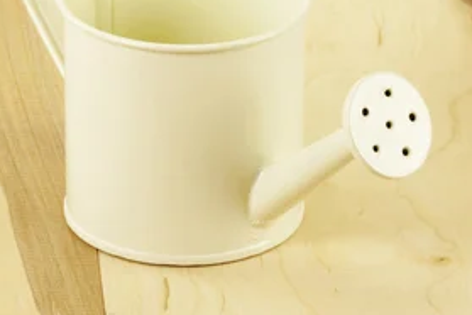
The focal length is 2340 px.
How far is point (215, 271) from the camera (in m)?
0.923
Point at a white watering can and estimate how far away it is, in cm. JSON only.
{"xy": [193, 97], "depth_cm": 87.7}
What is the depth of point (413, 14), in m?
1.096
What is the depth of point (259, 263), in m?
0.930
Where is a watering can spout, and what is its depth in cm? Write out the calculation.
Pixel: (359, 138)
Edges: (249, 207), (423, 102)
Size in pixels = √((423 − 249)² + (207 − 102)²) = 203 px
Actual size ≈ 7.4 cm
Depth = focal length × actual size / size in pixels = 2340 × 7.4 / 203 = 85.3 cm
